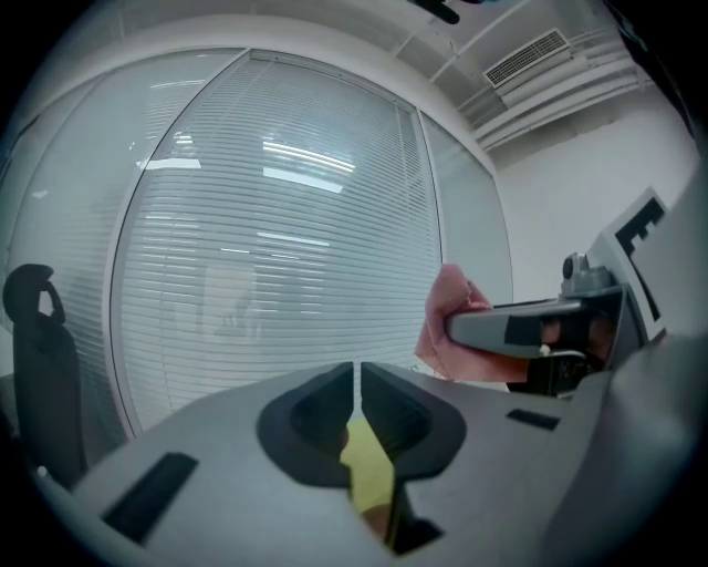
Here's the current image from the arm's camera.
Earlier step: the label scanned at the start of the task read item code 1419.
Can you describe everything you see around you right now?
I'm in a white room, facing a glass partition with closed horizontal blinds, with a dark chair on the left and pipes and an air vent near the ceiling. My gripper jaws are in front of me around something yellow, and on the right another gripper-like device has a crumpled pink item at its tip.
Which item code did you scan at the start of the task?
Item code 1419.
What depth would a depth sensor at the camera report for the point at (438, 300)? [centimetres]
12.7
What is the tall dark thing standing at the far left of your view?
It looks like a dark office chair with a headrest.
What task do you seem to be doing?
Handling soft-looking pink and yellow items with two grippers.
